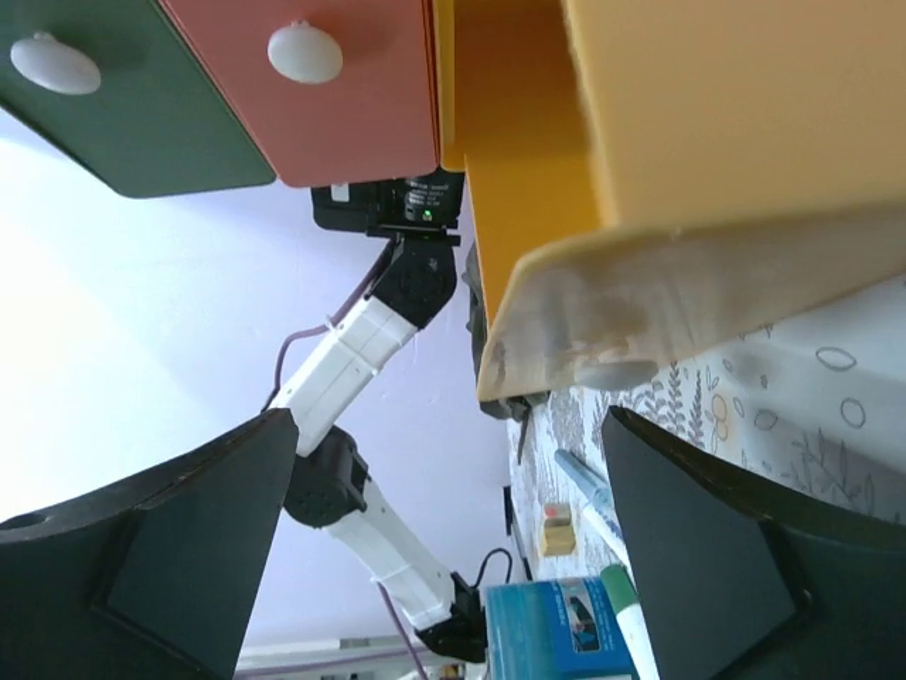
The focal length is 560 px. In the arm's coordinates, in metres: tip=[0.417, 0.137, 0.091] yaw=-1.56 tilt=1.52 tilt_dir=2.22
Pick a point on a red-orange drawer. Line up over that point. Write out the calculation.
Red-orange drawer: at (363, 126)
Going straight down, the gripper lands at: (739, 401)
Error right in the picture ≈ -0.109 m
Error up in the picture ≈ -0.058 m (measured parallel to the ground, though from here the point appears above the landing spot)
Picture right, in the arm's axes = (cos(yaw), sin(yaw)) = (cos(-1.56), sin(-1.56)) = (0.011, -1.000)
Picture up, in the arm's axes = (-sin(yaw), cos(yaw)) = (1.000, 0.011)
Move = error right × picture right + error up × picture up = -0.109 × (0.011, -1.000) + (-0.058) × (1.000, 0.011) = (-0.059, 0.108) m
Target = tip + move = (0.417, 0.137) + (-0.059, 0.108) = (0.358, 0.245) m
Length of the move = √((-0.059)² + 0.108²) = 0.123 m
Already lined up (within 0.02 m)? 0.123 ≥ 0.02, so no
